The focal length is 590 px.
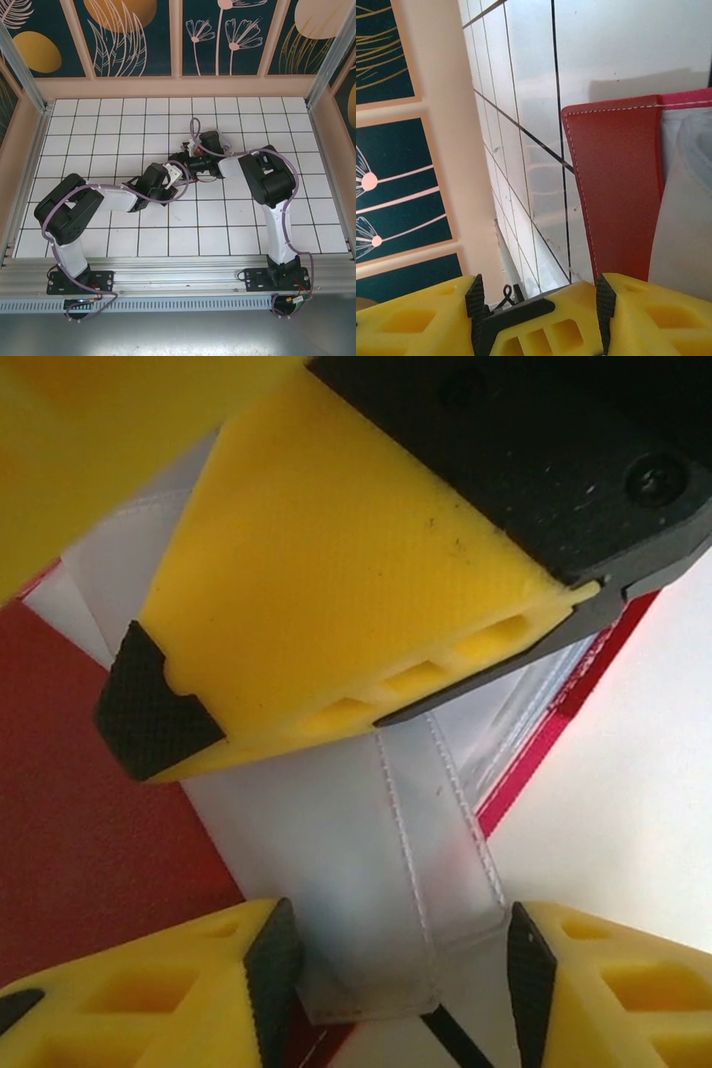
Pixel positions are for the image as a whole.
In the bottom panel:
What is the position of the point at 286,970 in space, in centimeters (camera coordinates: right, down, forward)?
(-1.1, 3.9, 8.9)

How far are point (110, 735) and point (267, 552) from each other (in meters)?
0.035

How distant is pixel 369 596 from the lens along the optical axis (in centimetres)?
6.7

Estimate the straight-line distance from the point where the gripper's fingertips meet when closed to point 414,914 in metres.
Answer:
0.004

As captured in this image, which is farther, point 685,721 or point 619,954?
point 685,721

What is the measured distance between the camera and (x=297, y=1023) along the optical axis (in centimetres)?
9.7

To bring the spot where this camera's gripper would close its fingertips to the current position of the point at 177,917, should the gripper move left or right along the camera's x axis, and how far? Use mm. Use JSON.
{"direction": "left", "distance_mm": 38}

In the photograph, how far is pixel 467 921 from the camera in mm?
96

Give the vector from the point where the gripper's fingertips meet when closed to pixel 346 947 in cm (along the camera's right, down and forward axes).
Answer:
(-0.9, 0.4, 0.2)

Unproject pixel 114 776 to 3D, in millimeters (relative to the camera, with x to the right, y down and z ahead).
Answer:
(-45, 12, 113)

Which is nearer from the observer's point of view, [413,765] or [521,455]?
[521,455]

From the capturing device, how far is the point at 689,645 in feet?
0.342

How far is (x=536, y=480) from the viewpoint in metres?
0.060

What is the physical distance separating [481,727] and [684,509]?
2.18 inches

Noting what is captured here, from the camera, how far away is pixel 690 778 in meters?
0.098

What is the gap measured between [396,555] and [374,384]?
0.064ft

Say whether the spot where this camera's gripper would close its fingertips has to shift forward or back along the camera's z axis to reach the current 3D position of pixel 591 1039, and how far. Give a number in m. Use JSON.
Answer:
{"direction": "back", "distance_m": 0.037}

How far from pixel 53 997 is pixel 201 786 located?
4.6 centimetres

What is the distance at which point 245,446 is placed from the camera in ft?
0.247

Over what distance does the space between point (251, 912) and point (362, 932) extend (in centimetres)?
2.1

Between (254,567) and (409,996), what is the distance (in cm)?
7.0

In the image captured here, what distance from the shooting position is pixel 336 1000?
95mm

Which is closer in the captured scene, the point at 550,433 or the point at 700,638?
the point at 550,433

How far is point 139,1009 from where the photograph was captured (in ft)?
0.240

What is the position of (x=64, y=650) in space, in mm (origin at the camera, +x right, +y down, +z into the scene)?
(-59, -12, 122)
